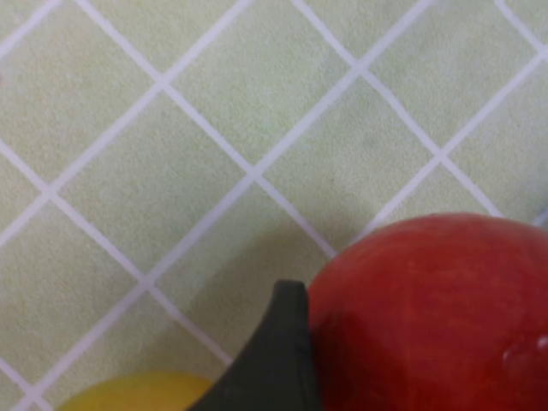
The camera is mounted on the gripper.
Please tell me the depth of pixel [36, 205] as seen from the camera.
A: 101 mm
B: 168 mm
B
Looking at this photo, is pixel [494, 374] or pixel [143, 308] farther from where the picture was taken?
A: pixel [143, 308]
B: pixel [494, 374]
A
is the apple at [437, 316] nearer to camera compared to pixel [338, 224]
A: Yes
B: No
A
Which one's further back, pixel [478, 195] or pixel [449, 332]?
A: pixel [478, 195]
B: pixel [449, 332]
A
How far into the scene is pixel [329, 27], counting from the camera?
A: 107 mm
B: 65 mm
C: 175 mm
C
